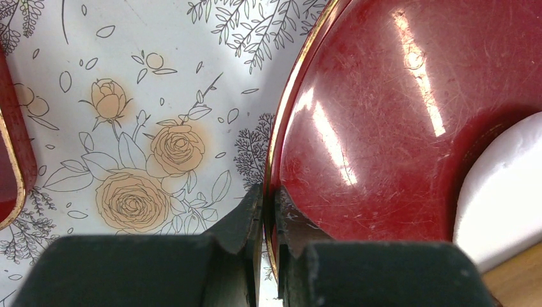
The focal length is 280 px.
1. Dragging the wooden rolling pin to the left in the image: toward the centre or away from the centre? Format: JSON
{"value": "toward the centre"}
2. Would the right arm have the shorter reach to the wooden rolling pin, if arms stood at the photo's left and right edges? Format: JSON
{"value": "yes"}
